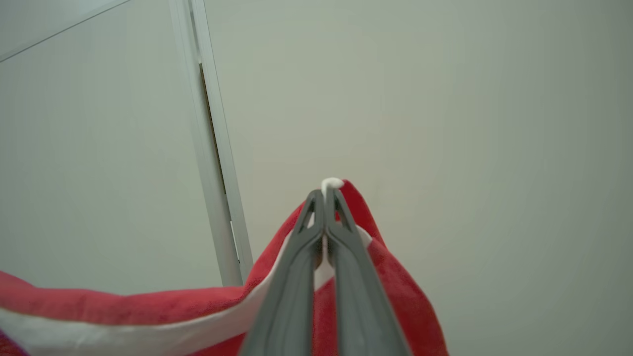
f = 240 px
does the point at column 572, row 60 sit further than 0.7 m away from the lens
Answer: nope
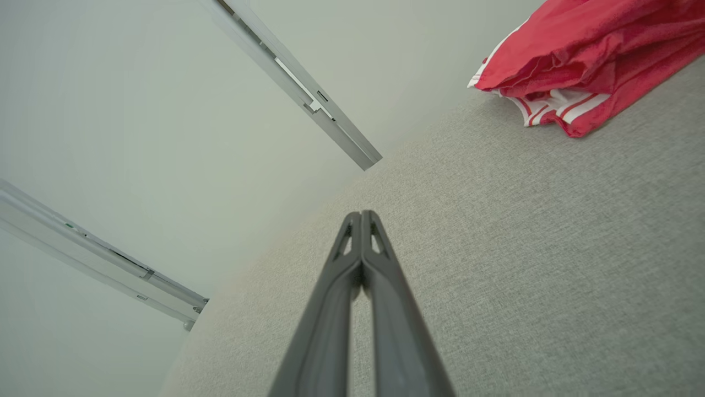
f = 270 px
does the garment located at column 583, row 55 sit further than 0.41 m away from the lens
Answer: nope
